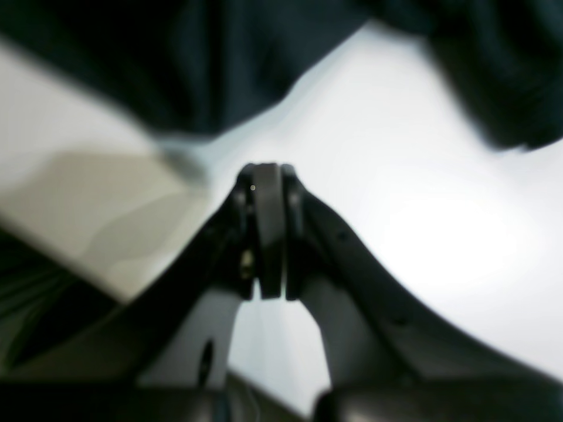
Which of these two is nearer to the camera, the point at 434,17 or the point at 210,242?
the point at 210,242

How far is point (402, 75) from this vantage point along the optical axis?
159 mm

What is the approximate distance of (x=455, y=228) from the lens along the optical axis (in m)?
0.167

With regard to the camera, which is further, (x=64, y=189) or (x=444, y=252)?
(x=444, y=252)

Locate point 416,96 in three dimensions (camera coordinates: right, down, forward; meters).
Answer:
(0.067, -0.057, 0.161)

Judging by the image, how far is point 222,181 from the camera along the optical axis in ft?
0.464

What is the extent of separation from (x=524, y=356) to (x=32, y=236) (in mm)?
249

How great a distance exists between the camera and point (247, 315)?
142 millimetres

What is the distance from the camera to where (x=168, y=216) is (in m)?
0.137

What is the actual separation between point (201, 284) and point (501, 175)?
0.175m

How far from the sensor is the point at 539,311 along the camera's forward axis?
17.9 centimetres

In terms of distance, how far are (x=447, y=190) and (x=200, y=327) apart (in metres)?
0.147

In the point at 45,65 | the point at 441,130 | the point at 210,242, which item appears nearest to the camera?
the point at 210,242

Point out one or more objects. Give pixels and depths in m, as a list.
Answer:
- shirt [166,65]: 0.132 m

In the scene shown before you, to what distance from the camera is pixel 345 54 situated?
0.500 ft

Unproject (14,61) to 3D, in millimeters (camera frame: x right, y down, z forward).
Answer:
(-104, -59, 123)

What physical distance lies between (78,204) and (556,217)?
0.243 metres

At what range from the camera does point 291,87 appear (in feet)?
0.478
